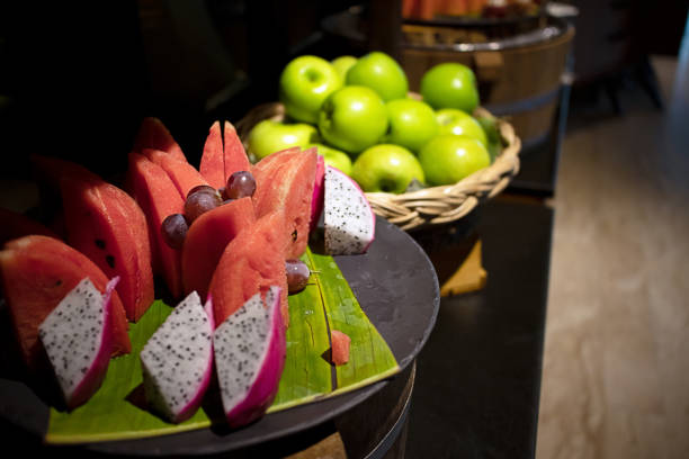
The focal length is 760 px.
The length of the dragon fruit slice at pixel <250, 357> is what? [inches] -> around 4.2 in
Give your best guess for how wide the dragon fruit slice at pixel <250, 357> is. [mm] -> around 52 mm
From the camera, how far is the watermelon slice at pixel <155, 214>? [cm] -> around 65.1 cm
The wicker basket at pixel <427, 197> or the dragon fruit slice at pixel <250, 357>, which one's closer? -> the dragon fruit slice
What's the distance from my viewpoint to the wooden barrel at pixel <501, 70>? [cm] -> around 133.3 cm
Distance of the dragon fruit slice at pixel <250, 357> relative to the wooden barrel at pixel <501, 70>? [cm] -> around 92.6 cm
